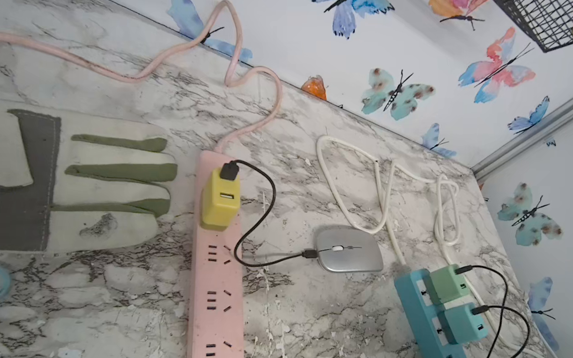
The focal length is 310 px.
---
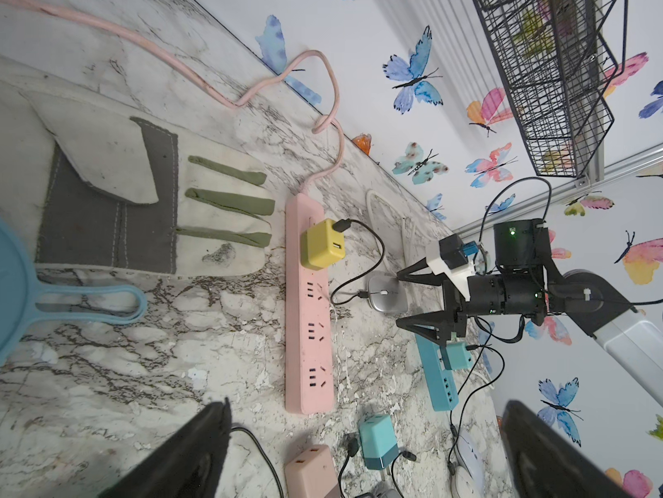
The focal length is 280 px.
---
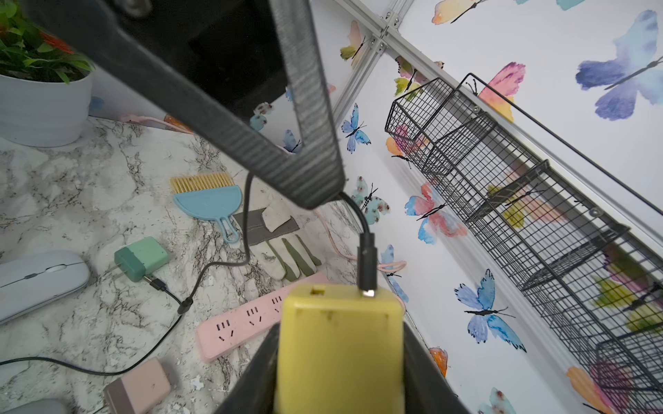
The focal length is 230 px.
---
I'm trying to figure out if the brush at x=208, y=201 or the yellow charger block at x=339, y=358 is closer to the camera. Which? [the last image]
the yellow charger block

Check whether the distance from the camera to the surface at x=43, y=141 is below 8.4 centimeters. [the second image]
no

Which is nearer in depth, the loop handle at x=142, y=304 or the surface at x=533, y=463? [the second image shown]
the surface at x=533, y=463

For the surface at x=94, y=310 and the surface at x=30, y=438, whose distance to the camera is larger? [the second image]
the surface at x=94, y=310

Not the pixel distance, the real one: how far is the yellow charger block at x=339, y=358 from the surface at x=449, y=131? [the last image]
52.6 centimeters

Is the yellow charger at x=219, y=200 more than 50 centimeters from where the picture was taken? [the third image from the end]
no

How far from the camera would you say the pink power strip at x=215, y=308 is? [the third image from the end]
26.5 centimeters

